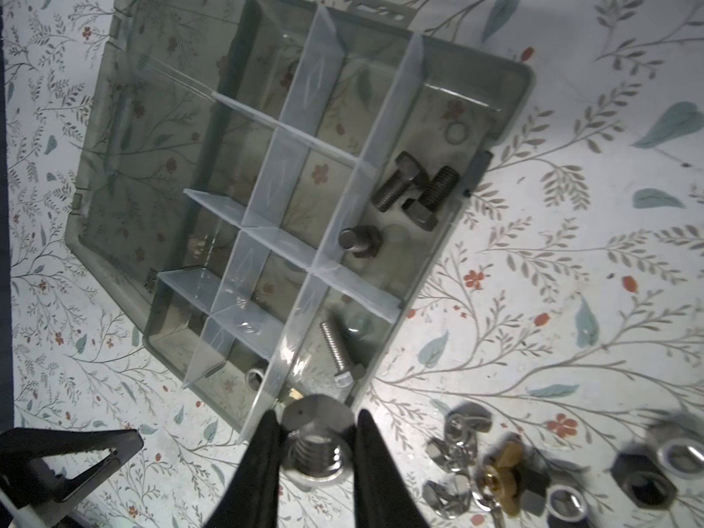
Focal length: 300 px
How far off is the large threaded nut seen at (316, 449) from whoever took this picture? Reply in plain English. The camera is separated from the large threaded nut seen at (316, 449) by 0.093 metres.
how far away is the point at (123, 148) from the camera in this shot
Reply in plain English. The range from the camera to the point at (123, 148) is 0.309 metres.
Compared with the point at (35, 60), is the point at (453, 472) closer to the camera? yes
